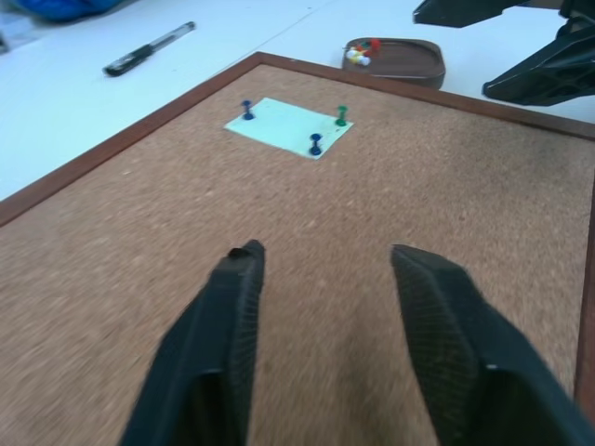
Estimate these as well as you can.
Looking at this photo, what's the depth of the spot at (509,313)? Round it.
15 cm.
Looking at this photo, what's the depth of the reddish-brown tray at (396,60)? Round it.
32 cm.
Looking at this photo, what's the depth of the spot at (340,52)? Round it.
38 cm.
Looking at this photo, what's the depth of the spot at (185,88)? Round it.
33 cm.
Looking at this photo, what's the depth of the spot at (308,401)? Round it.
13 cm.
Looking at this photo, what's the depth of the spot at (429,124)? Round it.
25 cm.
